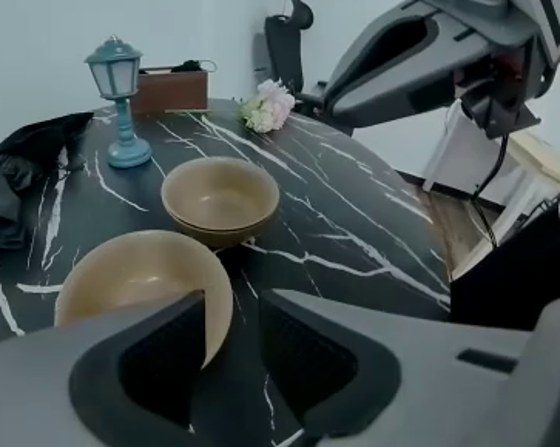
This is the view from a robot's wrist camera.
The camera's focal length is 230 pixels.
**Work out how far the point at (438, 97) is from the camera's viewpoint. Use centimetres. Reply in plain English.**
The z-distance from the camera to the point at (438, 97) is 11.3 cm.

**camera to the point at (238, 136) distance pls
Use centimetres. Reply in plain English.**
The camera sees the point at (238, 136) at a depth of 43.0 cm.

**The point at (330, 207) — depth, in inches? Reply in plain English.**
Relative to the camera, the point at (330, 207) sits at a depth of 12.6 in.

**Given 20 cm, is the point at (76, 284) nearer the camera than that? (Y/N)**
Y.

